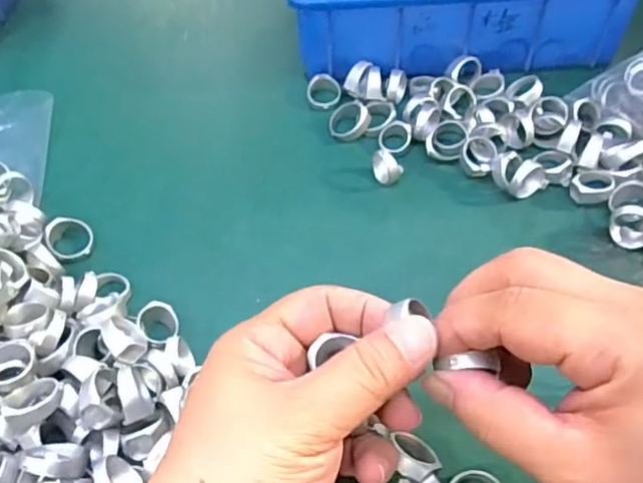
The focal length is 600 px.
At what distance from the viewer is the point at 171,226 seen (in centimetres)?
36.8

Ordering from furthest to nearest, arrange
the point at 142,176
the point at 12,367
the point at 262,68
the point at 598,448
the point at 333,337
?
1. the point at 262,68
2. the point at 142,176
3. the point at 12,367
4. the point at 333,337
5. the point at 598,448

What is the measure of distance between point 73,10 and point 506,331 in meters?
0.47

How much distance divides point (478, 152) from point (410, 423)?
214mm

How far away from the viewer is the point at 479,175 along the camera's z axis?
14.70 inches

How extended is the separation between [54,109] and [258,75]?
145 mm

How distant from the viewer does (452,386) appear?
0.680 feet

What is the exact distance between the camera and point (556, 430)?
0.19 m

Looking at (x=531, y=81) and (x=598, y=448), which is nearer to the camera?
(x=598, y=448)

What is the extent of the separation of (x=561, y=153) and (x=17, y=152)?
351 mm

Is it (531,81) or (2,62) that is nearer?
(531,81)

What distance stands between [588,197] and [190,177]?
24.5 centimetres

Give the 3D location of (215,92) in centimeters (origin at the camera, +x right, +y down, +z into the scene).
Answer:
(-7.7, -10.8, 43.9)

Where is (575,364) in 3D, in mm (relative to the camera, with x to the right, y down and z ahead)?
(75, 36, 179)

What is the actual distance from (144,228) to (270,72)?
15.6cm

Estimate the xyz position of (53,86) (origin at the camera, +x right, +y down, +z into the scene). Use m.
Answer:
(-0.195, -0.113, 0.440)

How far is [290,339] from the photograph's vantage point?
0.723 feet

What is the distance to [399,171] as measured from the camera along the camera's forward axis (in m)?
0.37

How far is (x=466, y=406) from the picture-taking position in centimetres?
20.4

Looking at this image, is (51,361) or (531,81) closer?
(51,361)

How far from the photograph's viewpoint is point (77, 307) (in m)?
0.31

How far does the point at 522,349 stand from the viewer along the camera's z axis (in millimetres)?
187

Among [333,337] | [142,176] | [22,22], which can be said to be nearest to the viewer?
[333,337]
